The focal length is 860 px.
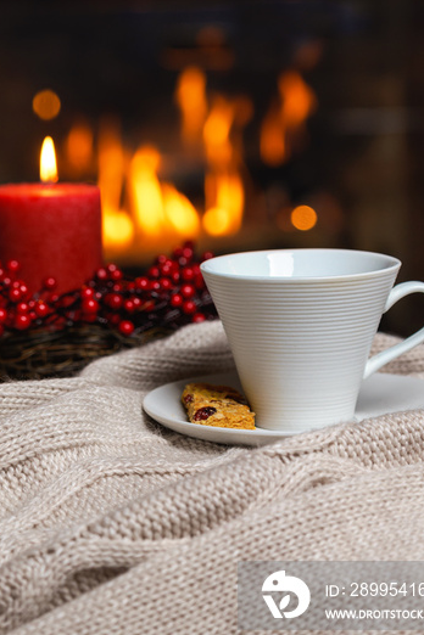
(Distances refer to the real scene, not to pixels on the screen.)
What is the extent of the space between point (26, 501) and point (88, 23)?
1414 millimetres

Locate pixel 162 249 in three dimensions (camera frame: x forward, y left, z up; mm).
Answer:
(1799, 103, 141)

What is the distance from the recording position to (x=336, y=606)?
39cm

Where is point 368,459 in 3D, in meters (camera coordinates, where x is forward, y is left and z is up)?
(0.48, -0.08, -0.08)

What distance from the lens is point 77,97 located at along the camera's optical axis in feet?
5.70

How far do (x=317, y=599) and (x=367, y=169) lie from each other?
150cm

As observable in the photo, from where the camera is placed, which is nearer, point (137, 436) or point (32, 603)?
point (32, 603)

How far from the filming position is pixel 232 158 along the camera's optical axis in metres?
1.79

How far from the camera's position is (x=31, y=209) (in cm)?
76

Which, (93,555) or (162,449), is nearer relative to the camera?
(93,555)

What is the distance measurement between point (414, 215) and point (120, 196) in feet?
2.02

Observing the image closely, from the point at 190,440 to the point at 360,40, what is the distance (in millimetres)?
1401

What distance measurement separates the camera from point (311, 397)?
54cm

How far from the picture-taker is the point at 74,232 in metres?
0.77

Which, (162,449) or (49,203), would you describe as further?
(49,203)

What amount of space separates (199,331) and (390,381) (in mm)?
147

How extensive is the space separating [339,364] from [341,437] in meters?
0.07

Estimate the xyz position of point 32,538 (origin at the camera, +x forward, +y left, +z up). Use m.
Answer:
(0.42, 0.09, -0.11)

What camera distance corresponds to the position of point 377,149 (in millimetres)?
1800

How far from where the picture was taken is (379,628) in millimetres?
383

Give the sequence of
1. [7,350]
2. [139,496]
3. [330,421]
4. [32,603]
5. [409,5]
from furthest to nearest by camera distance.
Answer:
[409,5], [7,350], [330,421], [139,496], [32,603]

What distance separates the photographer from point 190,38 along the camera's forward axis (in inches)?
68.0

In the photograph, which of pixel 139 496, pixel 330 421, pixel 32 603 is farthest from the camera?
pixel 330 421
